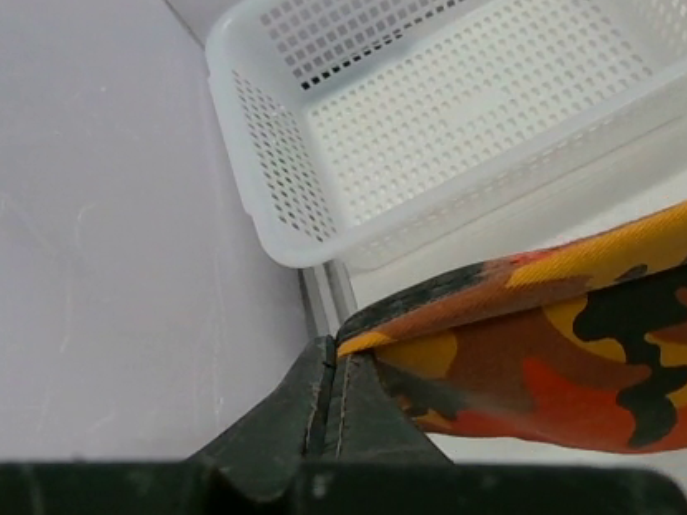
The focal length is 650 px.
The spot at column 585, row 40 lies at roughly 518 millimetres from the camera.
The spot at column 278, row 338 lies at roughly 466 millimetres from the camera.
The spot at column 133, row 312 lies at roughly 310 millimetres from the camera.
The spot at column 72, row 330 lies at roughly 264 millimetres from the camera.
